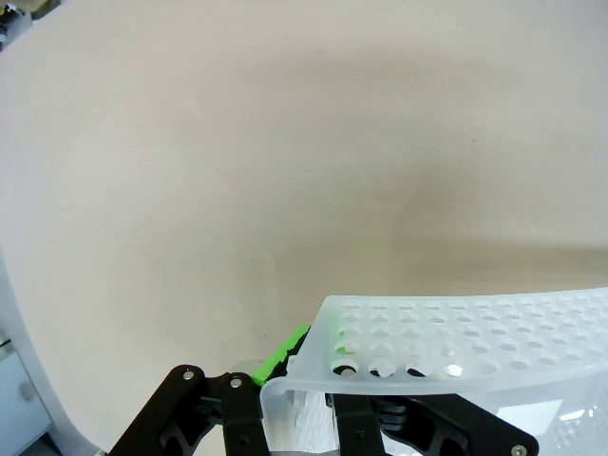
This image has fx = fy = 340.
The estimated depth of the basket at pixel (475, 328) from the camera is 11 cm.
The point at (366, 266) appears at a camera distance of 18 cm.
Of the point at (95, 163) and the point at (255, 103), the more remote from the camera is the point at (95, 163).
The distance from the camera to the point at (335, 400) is 9 cm.
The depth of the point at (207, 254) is 21 cm.
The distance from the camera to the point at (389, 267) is 18 cm.
